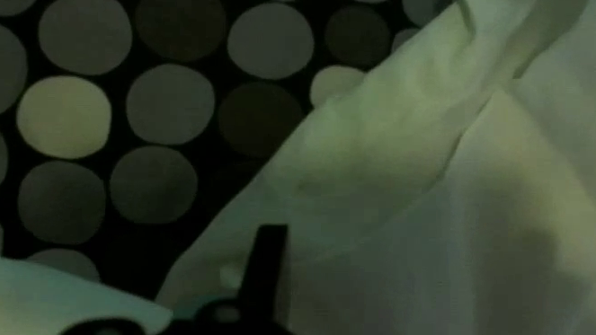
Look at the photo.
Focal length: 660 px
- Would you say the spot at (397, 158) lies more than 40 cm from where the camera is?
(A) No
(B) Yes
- A
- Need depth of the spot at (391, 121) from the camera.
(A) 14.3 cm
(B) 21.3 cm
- B
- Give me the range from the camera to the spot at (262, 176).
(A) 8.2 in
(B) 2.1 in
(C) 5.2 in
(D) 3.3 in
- A
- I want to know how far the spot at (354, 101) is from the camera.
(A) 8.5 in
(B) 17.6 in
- A
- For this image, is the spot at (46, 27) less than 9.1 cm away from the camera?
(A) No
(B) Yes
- A
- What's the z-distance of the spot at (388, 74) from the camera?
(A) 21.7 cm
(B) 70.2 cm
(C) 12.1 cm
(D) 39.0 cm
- A
